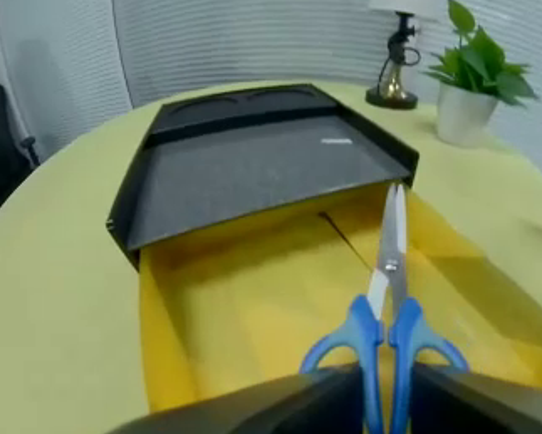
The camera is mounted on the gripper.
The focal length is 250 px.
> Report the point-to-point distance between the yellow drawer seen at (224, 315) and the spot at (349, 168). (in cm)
Around 14.3 centimeters.
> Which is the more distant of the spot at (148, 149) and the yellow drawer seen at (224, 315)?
The spot at (148, 149).
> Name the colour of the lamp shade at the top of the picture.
White
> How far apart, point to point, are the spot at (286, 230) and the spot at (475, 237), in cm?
Around 18.4 centimeters.
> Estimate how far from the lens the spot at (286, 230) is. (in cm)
Around 22.2 centimeters.
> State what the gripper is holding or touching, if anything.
Blue-handled scissors
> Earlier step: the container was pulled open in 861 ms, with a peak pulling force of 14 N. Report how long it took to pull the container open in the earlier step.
It took 861 ms to pull the container open.
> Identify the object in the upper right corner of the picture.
A potted plant
